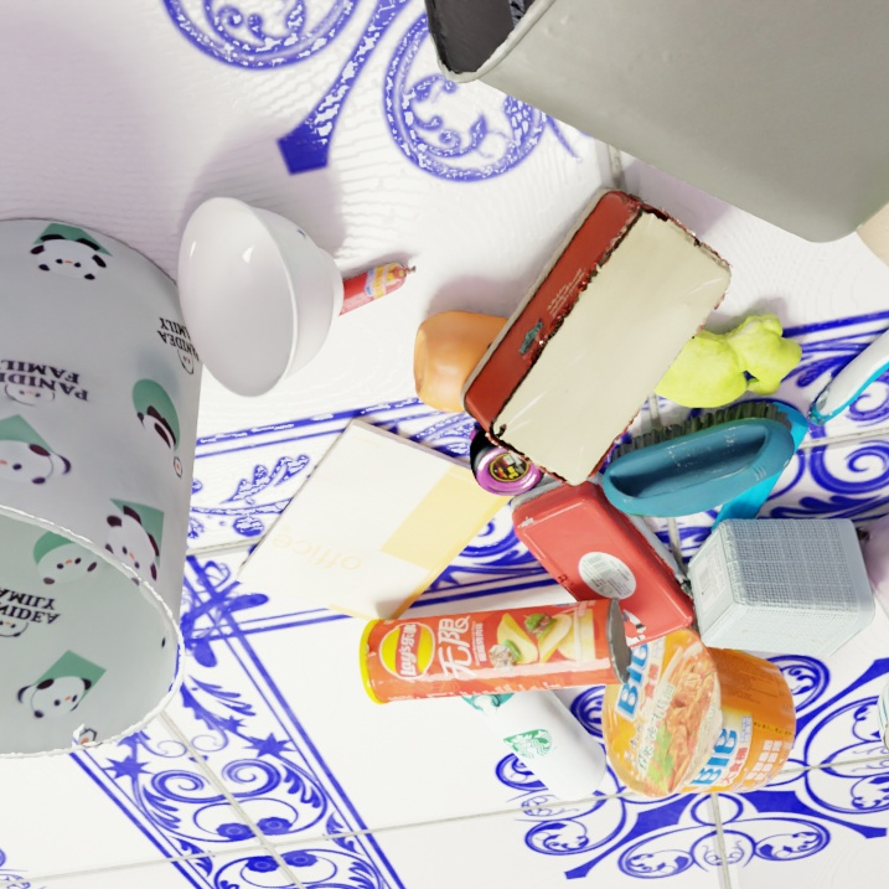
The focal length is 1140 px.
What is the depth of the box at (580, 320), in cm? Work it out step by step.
Edge pixels: (680, 222), (514, 451)
Actual size across the line of sight ~ 17.1 cm
Apparent size = sqrt((680 - 514)**2 + (451 - 222)**2) = 283 px
Distance from the camera = focal length * actual size / apparent size = 1140 * 17.1 / 283 = 68.9 cm
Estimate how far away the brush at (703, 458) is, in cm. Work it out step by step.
Edge pixels: (603, 491), (806, 427)
Actual size across the line of sight ~ 15.2 cm
Apparent size = sqrt((806 - 603)**2 + (491 - 427)**2) = 213 px
Distance from the camera = focal length * actual size / apparent size = 1140 * 15.2 / 213 = 81.4 cm
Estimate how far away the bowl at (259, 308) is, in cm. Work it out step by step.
Edge pixels: (244, 201), (244, 396)
Actual size across the line of sight ~ 11.8 cm
Apparent size = 396 - 201 = 195 px
Distance from the camera = focal length * actual size / apparent size = 1140 * 11.8 / 195 = 69.0 cm
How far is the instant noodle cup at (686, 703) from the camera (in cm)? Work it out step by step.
Edge pixels: (602, 712), (794, 712)
Actual size across the line of sight ~ 16.9 cm
Apparent size = 794 - 602 = 192 px
Distance from the camera = focal length * actual size / apparent size = 1140 * 16.9 / 192 = 100.3 cm
